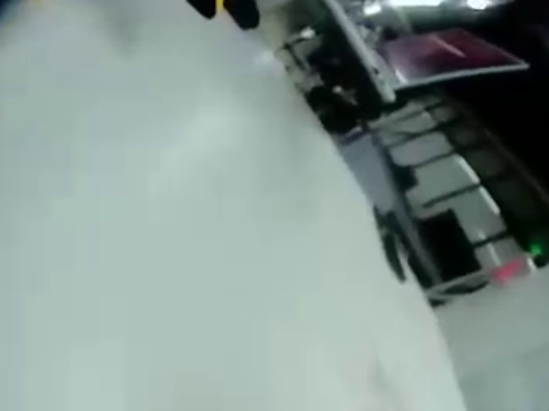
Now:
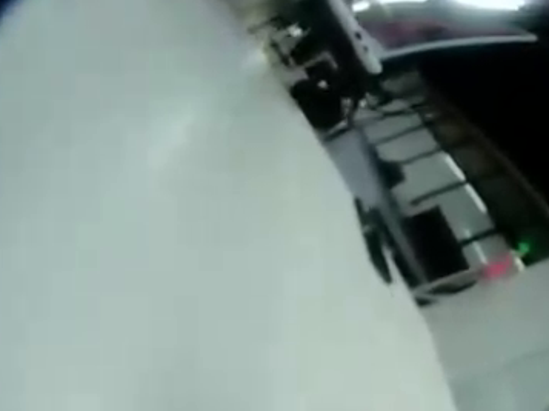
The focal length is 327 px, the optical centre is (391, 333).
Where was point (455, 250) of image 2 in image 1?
[469, 251]
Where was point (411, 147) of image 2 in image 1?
[425, 150]
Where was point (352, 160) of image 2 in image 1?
[368, 166]
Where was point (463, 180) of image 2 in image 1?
[477, 183]
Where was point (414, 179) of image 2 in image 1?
[427, 182]
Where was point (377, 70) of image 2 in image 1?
[391, 98]
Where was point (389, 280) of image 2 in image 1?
[403, 280]
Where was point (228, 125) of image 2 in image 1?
[283, 159]
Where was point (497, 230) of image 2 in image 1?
[509, 232]
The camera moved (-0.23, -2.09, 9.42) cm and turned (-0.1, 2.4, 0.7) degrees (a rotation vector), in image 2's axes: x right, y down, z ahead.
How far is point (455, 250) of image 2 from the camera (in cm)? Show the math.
Match in image 1: (469, 251)
Lens distortion: small
Without the rotation = (469, 251) rotated by (0.1, -2.4, -0.7) degrees = (454, 250)
Parallax in x = 454 - 455 = -1 px, too small to triangulate
Depth by eye ≈ 287.6 cm
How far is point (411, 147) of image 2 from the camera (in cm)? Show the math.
Match in image 1: (425, 150)
Lens distortion: too large to triangulate
Depth by eye ≈ 431.0 cm
